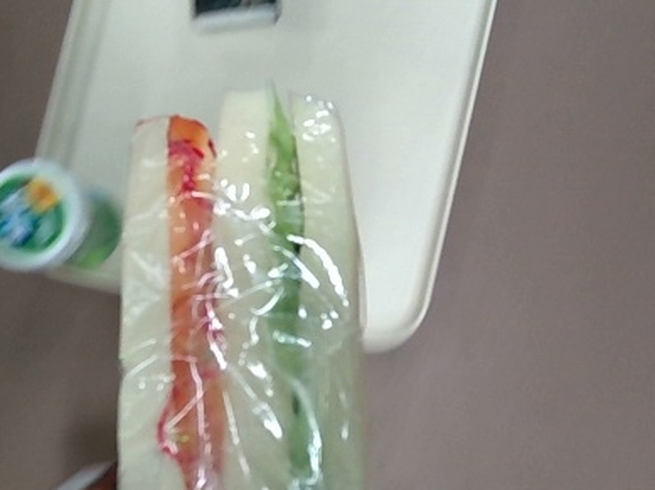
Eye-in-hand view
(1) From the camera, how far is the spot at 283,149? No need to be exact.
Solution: Around 15 centimetres
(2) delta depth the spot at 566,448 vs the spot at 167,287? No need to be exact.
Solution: Around 29 centimetres
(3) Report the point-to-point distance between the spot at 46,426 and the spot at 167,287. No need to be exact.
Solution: Around 34 centimetres
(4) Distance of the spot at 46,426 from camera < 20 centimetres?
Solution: No
